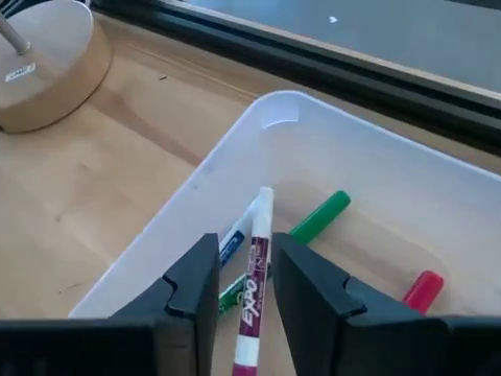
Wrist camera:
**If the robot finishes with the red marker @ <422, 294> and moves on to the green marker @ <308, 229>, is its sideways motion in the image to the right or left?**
left

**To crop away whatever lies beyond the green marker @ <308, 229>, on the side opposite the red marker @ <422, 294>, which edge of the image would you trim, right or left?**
left

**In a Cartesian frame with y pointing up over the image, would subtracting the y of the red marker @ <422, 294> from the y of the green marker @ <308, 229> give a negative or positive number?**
positive

